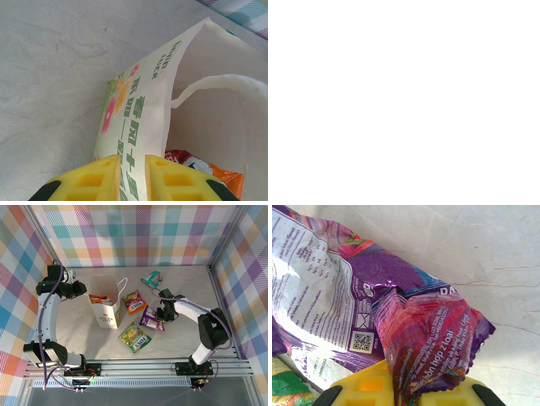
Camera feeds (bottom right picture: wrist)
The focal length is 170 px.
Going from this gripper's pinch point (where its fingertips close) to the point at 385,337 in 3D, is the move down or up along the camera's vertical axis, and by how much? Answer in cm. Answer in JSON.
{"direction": "up", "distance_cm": 2.2}

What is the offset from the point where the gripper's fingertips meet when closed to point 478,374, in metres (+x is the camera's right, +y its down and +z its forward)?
(0.052, 0.014, 0.025)

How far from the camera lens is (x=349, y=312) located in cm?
8.6

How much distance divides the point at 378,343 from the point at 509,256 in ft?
0.271

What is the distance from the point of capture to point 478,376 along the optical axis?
11.8 centimetres

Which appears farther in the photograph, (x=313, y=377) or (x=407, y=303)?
(x=313, y=377)

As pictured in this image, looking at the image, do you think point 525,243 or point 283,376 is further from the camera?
point 283,376

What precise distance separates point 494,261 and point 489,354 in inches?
2.39

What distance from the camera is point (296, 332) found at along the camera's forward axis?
0.083 meters

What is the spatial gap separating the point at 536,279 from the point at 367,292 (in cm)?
9.0

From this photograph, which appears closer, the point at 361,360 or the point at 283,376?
the point at 361,360

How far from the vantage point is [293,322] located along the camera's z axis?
3.13 inches

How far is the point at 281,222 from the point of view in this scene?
0.084 meters

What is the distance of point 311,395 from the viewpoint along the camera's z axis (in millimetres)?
161

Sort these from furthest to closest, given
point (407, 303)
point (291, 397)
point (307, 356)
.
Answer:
point (291, 397), point (307, 356), point (407, 303)

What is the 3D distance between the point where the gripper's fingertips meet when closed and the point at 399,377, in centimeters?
3.5

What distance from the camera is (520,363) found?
0.106 meters

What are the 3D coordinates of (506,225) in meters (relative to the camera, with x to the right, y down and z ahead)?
(0.052, -0.041, 0.082)

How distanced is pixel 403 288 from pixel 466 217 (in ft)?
0.167

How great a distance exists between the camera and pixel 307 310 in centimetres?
8.2

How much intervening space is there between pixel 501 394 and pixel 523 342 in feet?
0.148

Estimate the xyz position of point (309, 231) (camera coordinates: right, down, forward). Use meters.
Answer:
(-0.049, -0.039, 0.085)

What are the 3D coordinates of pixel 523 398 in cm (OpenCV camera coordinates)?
(8.4, 6.5, 11.5)

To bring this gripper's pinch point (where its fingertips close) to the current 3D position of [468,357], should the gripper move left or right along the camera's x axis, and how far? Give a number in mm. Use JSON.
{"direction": "right", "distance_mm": 20}

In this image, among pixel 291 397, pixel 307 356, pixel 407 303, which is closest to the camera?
pixel 407 303

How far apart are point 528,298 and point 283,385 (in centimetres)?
21.0

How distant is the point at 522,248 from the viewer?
0.275 ft
